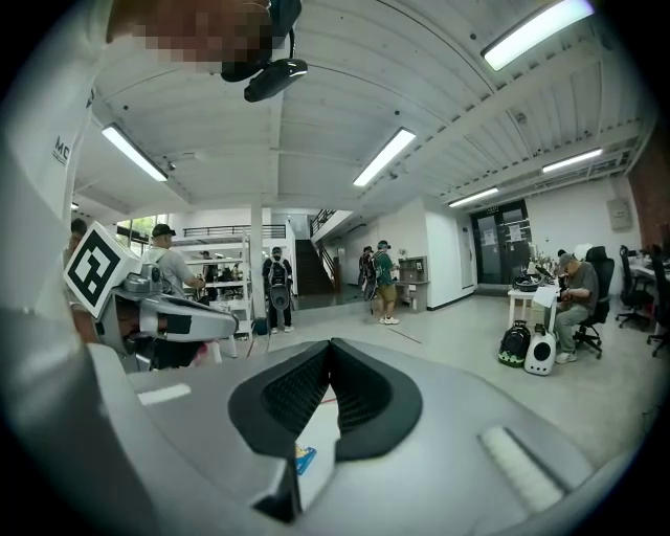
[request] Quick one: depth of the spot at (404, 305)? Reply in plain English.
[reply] Measured from the camera, the spot at (404, 305) is 12.4 feet away.
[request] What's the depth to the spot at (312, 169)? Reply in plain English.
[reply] From the viewpoint of this photo, the spot at (312, 169) is 7.5 feet away.
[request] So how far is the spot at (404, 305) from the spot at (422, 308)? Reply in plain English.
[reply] The actual distance between the spot at (404, 305) and the spot at (422, 308) is close to 2.1 feet.
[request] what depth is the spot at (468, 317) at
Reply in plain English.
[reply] From the viewpoint of this photo, the spot at (468, 317) is 7.6 feet away.
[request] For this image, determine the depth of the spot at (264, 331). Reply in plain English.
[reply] From the viewpoint of this photo, the spot at (264, 331) is 8.5 feet away.
